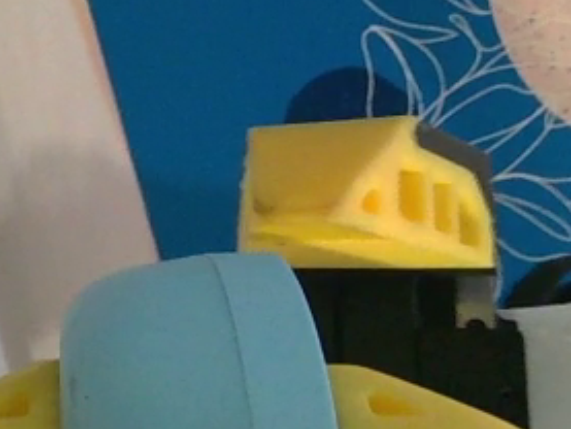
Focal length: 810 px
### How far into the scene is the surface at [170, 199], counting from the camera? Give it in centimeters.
69.5 cm

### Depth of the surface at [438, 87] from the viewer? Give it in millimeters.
660 mm

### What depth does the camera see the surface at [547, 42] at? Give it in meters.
0.647 m

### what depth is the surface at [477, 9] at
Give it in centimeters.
64.8 cm

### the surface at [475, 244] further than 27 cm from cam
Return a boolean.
false

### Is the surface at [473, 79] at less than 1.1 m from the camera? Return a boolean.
true

